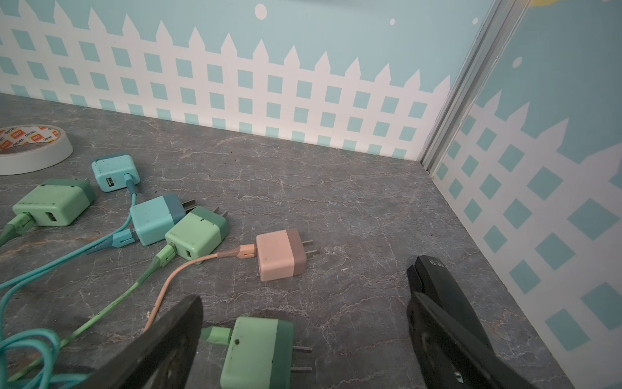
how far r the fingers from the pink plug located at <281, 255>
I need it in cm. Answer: 11.9 centimeters
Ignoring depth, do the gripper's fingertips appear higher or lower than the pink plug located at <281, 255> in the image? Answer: lower
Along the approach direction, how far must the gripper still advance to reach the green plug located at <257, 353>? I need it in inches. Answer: 1.0 inches
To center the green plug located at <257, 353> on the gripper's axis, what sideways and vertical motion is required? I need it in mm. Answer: left by 35 millimeters, down by 78 millimeters
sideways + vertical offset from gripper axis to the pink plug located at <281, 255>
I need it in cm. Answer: left by 2.5 centimeters, down by 6.1 centimeters
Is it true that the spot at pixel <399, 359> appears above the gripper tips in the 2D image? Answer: no
